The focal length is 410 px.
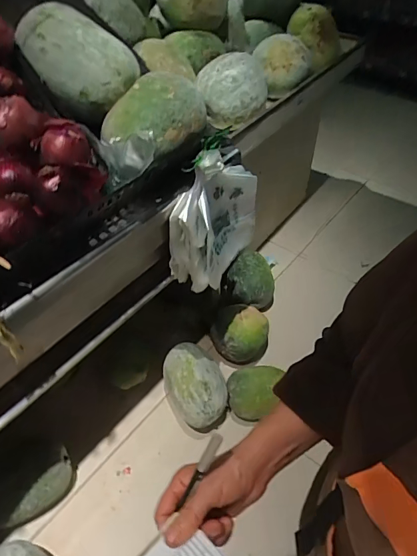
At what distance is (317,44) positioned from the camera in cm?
168.0

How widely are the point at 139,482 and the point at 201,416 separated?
12.19 inches

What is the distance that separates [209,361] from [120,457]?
44.8 cm

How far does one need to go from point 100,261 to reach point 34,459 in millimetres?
785

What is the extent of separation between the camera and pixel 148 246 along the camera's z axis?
1038 millimetres

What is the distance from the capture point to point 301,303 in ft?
7.272

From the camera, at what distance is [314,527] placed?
1.624ft

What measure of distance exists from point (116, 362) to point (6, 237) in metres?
0.932

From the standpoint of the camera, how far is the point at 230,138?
1.201 metres

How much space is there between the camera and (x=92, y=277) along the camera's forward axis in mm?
939

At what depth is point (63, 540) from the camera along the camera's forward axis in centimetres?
123.5

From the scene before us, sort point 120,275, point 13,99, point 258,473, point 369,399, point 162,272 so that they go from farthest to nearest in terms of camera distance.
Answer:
point 162,272 → point 120,275 → point 13,99 → point 258,473 → point 369,399

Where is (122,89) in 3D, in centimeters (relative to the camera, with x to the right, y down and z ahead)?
(-19.0, -41.4, 89.7)

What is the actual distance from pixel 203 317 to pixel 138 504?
0.816 m

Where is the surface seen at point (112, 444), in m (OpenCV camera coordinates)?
(-0.343, 0.596, 1.461)

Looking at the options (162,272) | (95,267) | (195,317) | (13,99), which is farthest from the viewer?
(195,317)

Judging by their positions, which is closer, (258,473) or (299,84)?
(258,473)

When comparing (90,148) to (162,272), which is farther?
(162,272)

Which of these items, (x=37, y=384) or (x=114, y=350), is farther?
(x=114, y=350)

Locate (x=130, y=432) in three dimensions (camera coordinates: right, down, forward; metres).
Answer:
(-0.288, 0.566, 1.496)

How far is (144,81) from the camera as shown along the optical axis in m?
0.876

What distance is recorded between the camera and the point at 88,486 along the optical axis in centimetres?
133.3

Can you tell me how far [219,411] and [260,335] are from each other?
1.122 ft
